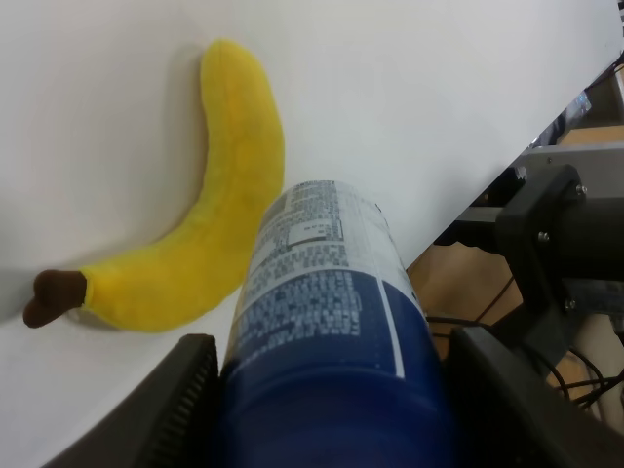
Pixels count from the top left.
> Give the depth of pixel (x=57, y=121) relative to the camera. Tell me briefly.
It's 30.5 centimetres away.
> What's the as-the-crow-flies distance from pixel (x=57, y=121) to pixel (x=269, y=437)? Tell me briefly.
About 26.8 centimetres.
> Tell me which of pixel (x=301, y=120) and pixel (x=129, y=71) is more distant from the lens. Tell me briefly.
Looks like pixel (x=301, y=120).
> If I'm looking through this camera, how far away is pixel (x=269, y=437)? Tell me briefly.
Around 8.3 centimetres.
